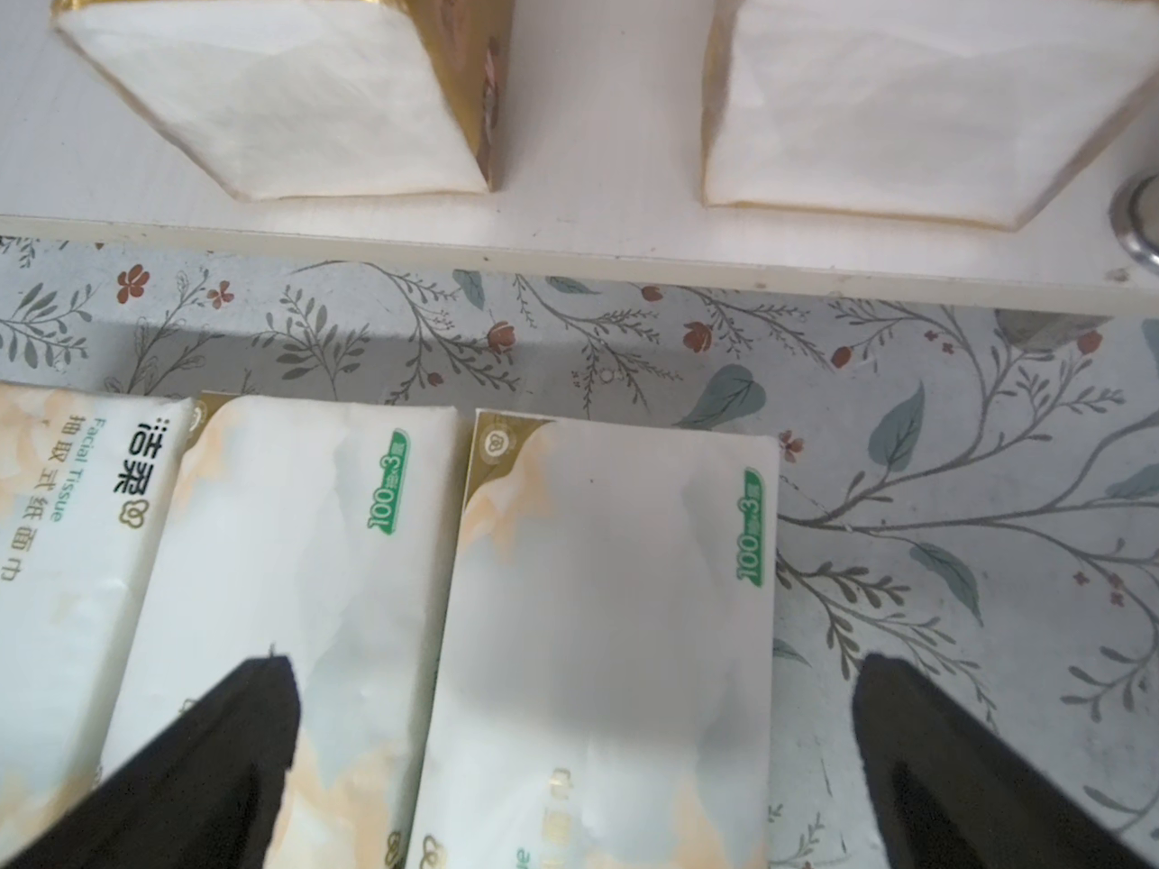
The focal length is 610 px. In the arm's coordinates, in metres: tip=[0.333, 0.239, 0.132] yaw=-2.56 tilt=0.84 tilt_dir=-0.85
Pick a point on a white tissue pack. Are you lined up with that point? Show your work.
White tissue pack: pixel (596, 748)
Where the gripper would land if lowered vertically: (613, 664)
Error right in the picture ≈ -0.004 m
Error up in the picture ≈ -0.018 m
Picture right, in the arm's axes = (cos(yaw), sin(yaw)) = (cos(-2.56), sin(-2.56)) = (-0.836, -0.549)
Picture up, in the arm's axes = (-sin(yaw), cos(yaw)) = (0.549, -0.836)
Move = error right × picture right + error up × picture up = -0.004 × (-0.836, -0.549) + (-0.018) × (0.549, -0.836) = (-0.007, 0.017) m
New position = tip + move = (0.333, 0.239) + (-0.007, 0.017) = (0.326, 0.256) m
Distance to move = √((-0.007)² + 0.017²) = 0.018 m
Lined up (within 0.02 m)? 0.018 < 0.02, so yes
